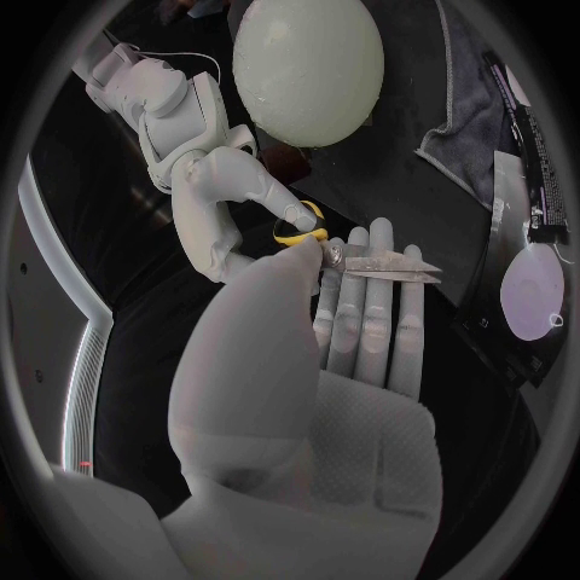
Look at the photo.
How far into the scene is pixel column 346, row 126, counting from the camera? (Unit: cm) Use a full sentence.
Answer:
Along the camera's viewing axis, pixel column 346, row 126 is 12.8cm out.
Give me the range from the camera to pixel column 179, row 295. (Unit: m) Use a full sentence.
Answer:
Pixel column 179, row 295 has a depth from the camera of 0.777m.
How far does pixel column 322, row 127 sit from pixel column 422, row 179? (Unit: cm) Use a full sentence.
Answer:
The direct distance between pixel column 422, row 179 and pixel column 322, row 127 works out to 13.3cm.
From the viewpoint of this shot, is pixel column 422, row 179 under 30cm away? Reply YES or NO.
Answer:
YES.
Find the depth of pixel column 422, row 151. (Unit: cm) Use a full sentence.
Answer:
The range from the camera to pixel column 422, row 151 is 12.4cm.
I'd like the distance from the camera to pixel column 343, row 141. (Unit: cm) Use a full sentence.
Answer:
Looking through the camera, pixel column 343, row 141 is about 23.0cm away.
